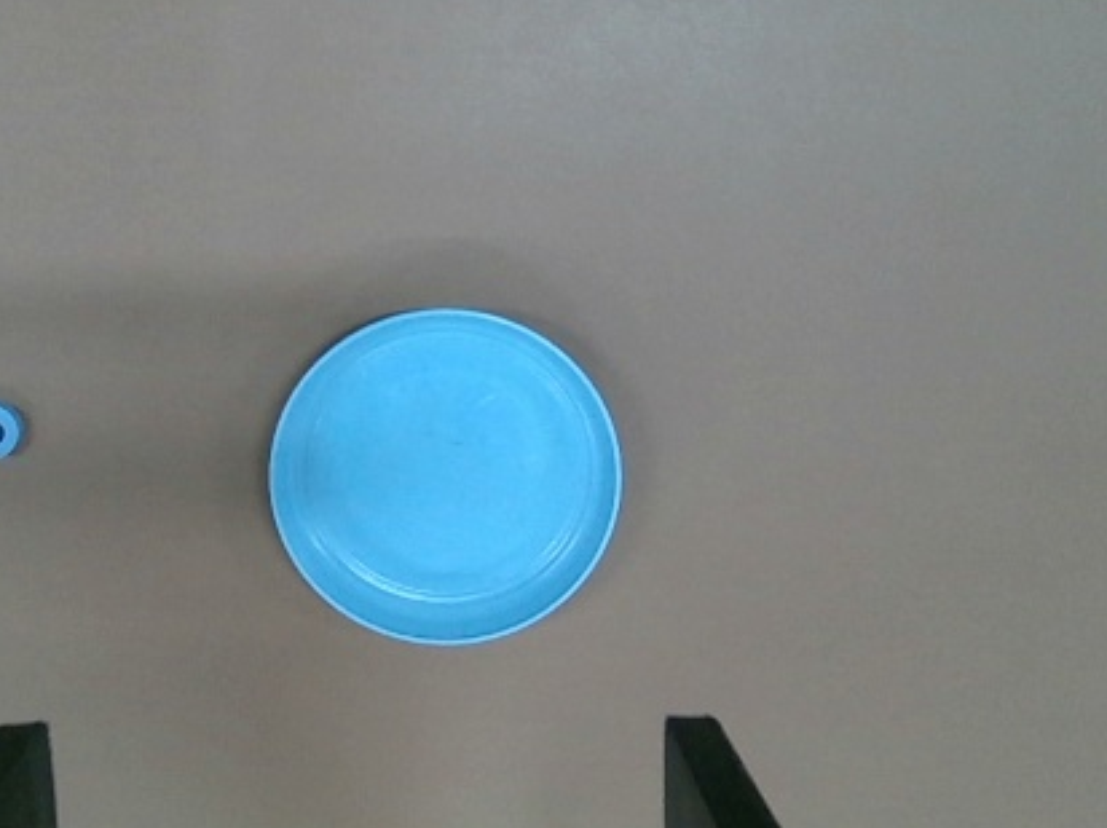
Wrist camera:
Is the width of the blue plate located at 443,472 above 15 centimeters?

Yep

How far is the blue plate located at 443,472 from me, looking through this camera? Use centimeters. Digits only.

60.3

